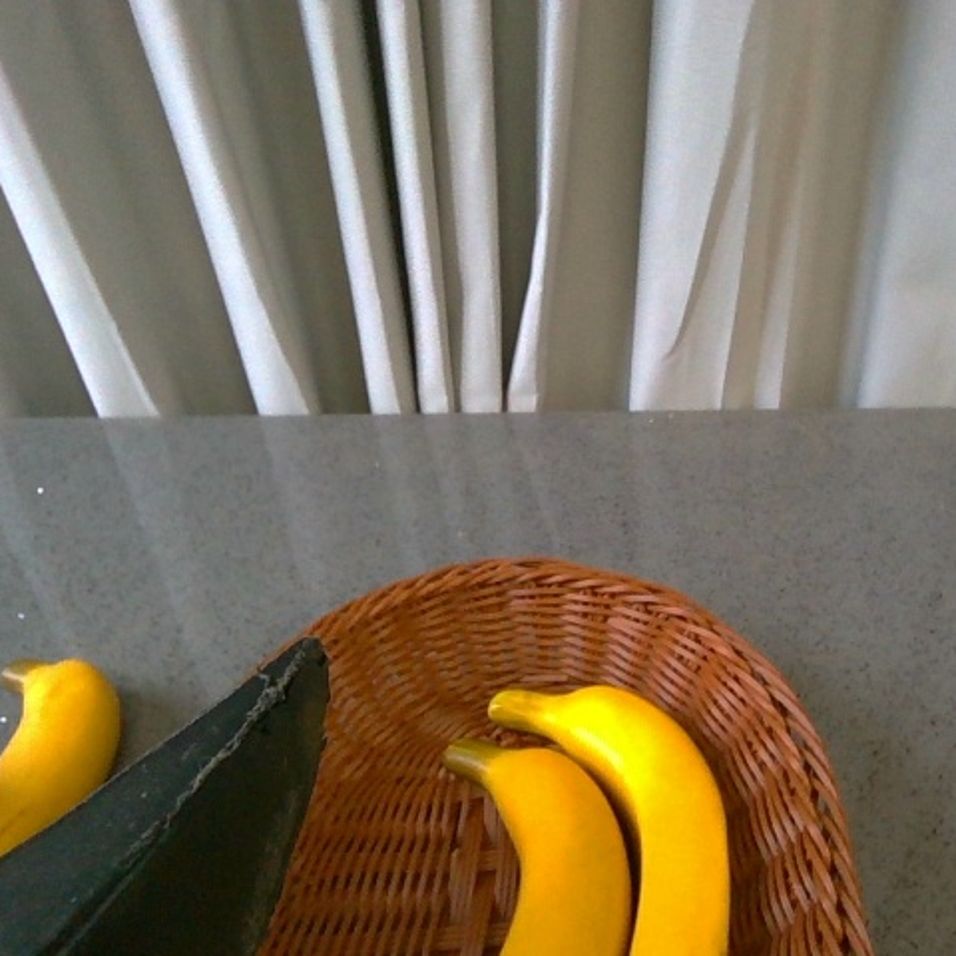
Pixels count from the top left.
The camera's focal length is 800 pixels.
Question: Cropping away the half of the image with the banana located at (58,755), which half would be kept, left or right?
Answer: right

Question: If only the right half of the picture were kept, would the banana located at (58,755) be cropped out?
Answer: yes

